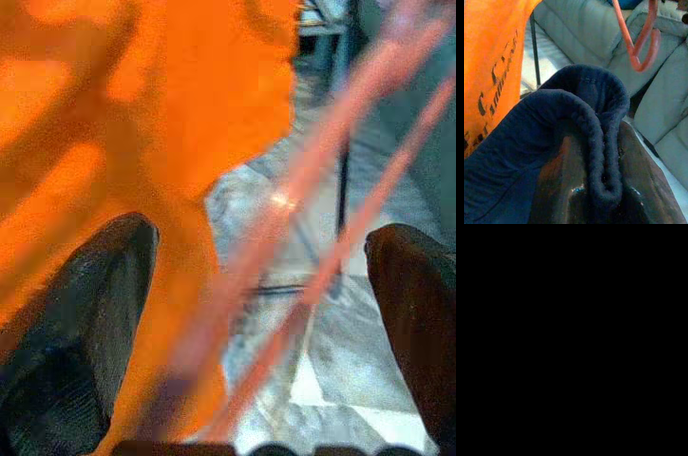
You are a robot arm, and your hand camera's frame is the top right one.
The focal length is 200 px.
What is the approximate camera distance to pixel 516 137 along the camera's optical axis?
106 millimetres

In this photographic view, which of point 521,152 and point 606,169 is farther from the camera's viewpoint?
point 521,152

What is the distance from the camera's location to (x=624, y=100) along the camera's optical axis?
0.083m

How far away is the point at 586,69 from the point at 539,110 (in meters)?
0.029

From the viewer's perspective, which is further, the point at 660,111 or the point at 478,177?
the point at 660,111

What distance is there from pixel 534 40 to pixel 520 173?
813 mm

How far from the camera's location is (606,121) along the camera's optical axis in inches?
2.98

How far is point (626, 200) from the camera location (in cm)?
5.7

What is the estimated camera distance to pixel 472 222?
13.5 cm

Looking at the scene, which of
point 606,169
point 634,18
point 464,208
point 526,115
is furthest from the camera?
point 634,18

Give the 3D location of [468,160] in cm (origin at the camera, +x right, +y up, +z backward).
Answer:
(-6.4, -2.9, -11.9)

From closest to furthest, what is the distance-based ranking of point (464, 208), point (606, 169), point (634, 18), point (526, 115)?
point (606, 169), point (526, 115), point (464, 208), point (634, 18)

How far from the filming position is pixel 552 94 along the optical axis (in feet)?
0.275

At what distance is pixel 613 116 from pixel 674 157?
2.984 ft

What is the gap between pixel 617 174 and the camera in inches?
2.36

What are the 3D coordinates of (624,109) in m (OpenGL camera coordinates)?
(0.019, 0.001, -0.080)

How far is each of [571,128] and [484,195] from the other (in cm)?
8.9

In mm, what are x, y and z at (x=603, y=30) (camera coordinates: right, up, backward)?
(120, 352, -861)

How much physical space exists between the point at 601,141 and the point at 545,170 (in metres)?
0.021

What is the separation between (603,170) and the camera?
0.061 meters

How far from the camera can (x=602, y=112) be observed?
0.296 ft

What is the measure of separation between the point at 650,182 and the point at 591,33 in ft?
3.079
